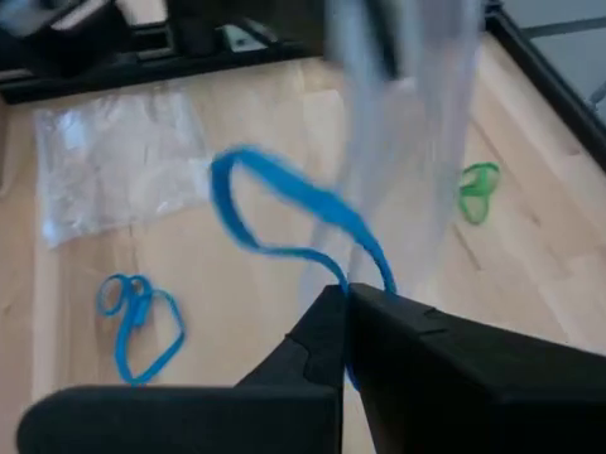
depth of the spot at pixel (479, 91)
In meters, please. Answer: 0.464 m
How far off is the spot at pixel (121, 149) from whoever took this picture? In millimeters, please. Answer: 393 mm
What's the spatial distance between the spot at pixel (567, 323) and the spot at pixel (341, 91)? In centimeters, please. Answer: 31.0 cm
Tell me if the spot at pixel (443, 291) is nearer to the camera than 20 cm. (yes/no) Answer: No
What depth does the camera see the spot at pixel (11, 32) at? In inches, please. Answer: 4.9 in
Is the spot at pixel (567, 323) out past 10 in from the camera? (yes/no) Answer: Yes
